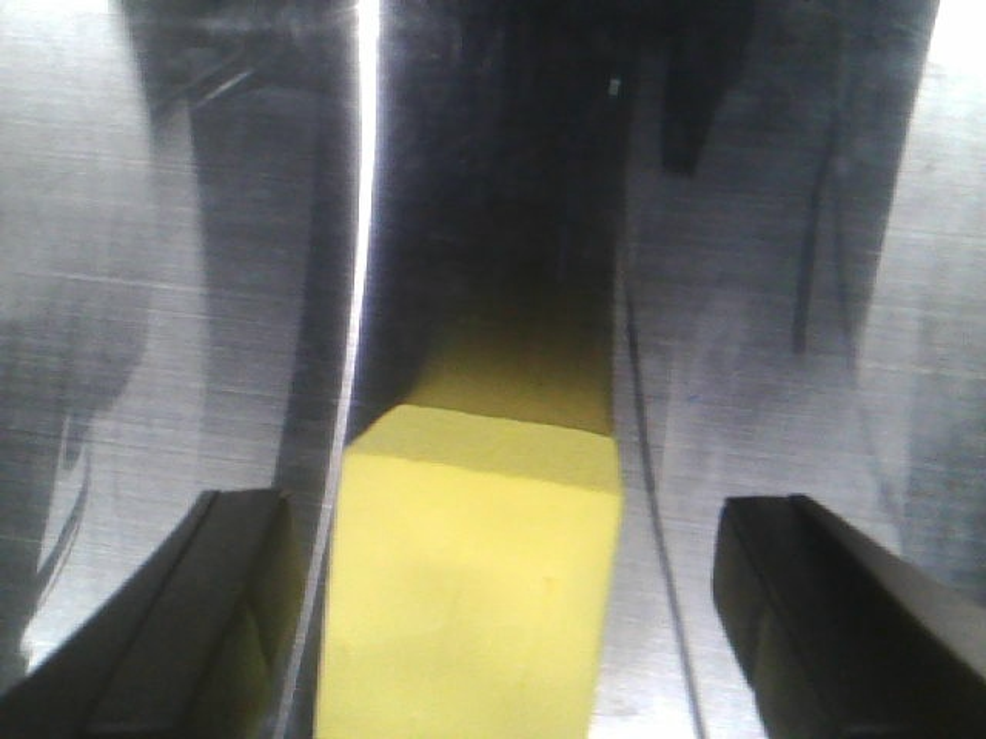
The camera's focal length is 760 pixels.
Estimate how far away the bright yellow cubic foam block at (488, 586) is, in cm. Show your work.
Actual span ≈ 5.7 cm
Endpoints: (332, 568), (606, 600)
Span in pixels = √((606 − 332)² + (600 − 568)²) = 276 px
Distance = focal length × actual span / span in pixels = 760 × 5.7 / 276 = 15.7 cm
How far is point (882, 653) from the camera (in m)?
0.078
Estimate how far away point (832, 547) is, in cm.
9.4
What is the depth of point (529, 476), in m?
0.157
